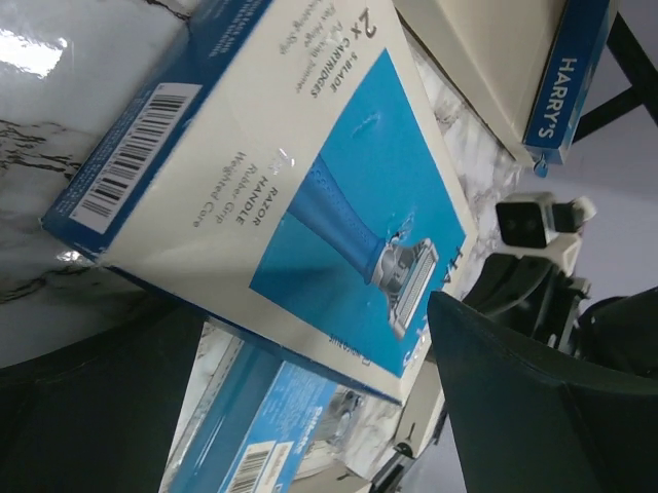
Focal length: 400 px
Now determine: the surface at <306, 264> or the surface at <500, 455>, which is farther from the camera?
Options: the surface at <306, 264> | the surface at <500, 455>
the surface at <306, 264>
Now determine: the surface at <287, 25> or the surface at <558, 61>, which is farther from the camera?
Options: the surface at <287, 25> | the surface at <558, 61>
the surface at <558, 61>
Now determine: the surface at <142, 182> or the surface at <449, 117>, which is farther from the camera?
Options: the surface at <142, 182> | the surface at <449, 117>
the surface at <449, 117>
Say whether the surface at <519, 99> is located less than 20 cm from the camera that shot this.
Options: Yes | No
No
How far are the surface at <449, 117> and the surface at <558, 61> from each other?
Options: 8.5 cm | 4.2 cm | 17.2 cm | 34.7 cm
17.2 cm
